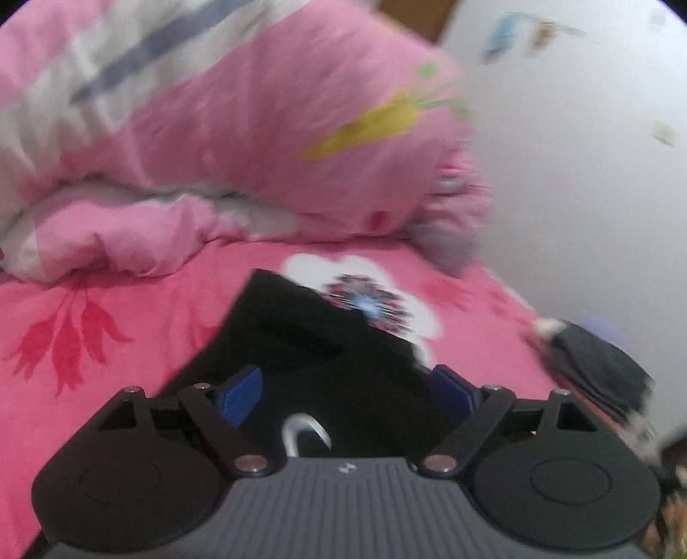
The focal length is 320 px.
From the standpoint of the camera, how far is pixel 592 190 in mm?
1025

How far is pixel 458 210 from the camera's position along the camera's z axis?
0.596 meters

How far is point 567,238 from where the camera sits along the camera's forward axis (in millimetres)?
1155

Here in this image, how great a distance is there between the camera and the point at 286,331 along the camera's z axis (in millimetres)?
305

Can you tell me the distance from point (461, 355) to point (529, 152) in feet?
4.162

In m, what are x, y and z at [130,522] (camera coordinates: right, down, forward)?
(-0.037, 0.039, 0.035)

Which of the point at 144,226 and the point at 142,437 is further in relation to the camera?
the point at 144,226

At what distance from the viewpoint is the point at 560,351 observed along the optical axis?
0.486 meters

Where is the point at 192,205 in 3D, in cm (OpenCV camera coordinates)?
(-18.9, -10.9, 35.5)

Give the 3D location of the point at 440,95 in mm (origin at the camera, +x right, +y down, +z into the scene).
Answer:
(168, -352, 475)

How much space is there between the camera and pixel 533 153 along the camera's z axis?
118.9 centimetres

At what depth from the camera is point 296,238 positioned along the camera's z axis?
0.495 metres

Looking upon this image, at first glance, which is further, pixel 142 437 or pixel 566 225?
pixel 566 225

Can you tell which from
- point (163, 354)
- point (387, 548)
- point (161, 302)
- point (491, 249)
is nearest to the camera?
point (387, 548)

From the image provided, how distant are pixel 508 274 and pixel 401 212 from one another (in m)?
1.045

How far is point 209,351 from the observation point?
258 mm

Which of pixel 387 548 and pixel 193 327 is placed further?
pixel 193 327

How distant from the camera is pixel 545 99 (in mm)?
1077

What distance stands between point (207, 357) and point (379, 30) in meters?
0.510

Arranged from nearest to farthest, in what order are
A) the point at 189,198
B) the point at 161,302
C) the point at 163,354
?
the point at 163,354 < the point at 161,302 < the point at 189,198

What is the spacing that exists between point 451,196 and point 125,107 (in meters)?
0.572

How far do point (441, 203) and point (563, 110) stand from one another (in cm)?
111.0

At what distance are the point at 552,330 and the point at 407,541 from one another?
1.943 feet
